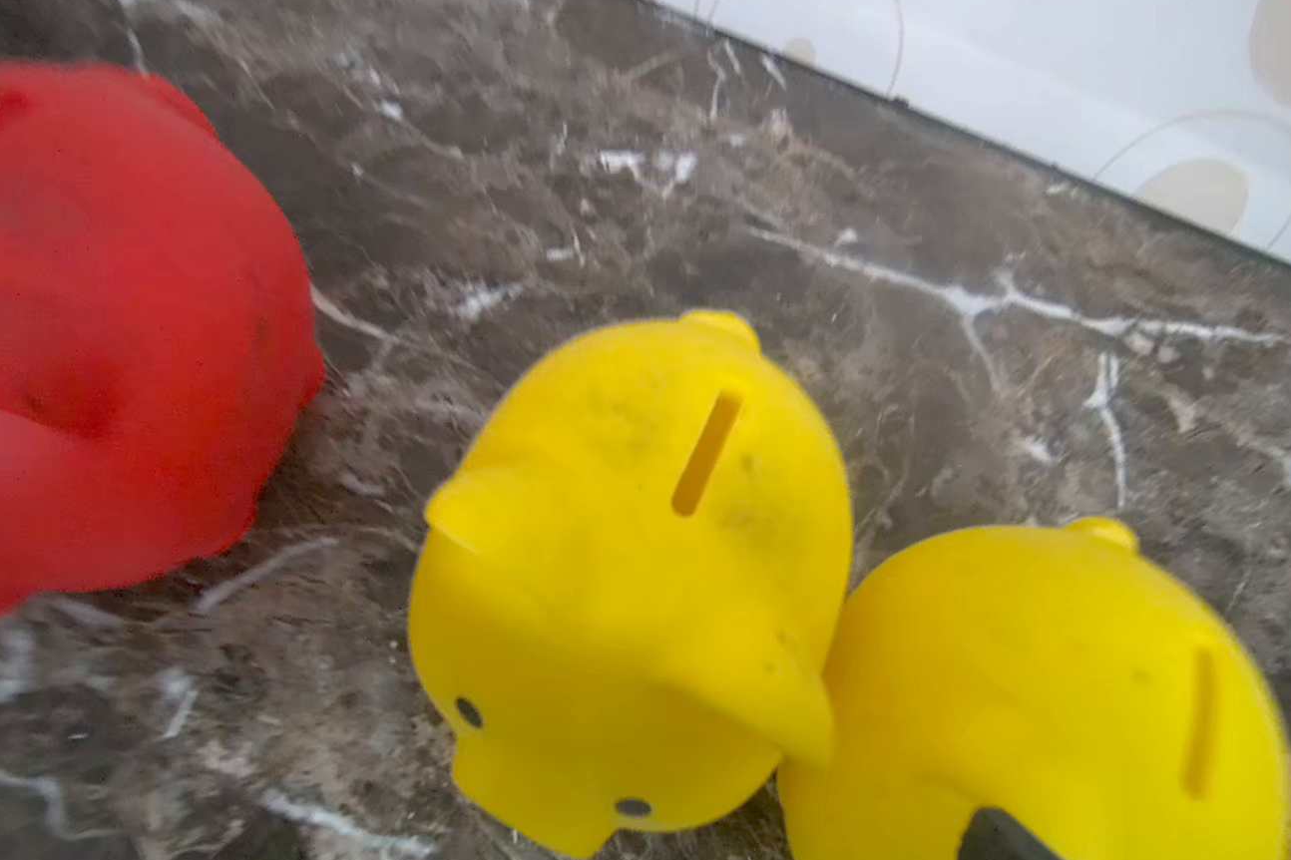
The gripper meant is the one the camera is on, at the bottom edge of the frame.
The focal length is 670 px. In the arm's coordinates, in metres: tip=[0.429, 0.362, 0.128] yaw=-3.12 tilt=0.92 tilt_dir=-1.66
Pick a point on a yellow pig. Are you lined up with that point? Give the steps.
Yellow pig: pixel (636, 582)
Going straight down, the gripper lands at: (603, 844)
Offset right in the image ≈ 0.002 m
Offset up in the image ≈ 0.040 m
Image right, in the arm's axes = (cos(yaw), sin(yaw)) = (cos(-3.12), sin(-3.12)) = (-1.000, -0.022)
Image up, in the arm's axes = (-sin(yaw), cos(yaw)) = (0.022, -1.000)
Move = offset right × image right + offset up × image up = 0.002 × (-1.000, -0.022) + 0.040 × (0.022, -1.000) = (-0.001, -0.040) m
New position = tip + move = (0.429, 0.362) + (-0.001, -0.040) = (0.428, 0.322) m
Distance to move = √((-0.001)² + (-0.040)²) = 0.040 m
Lined up (within 0.02 m)? 0.040 ≥ 0.02, so no
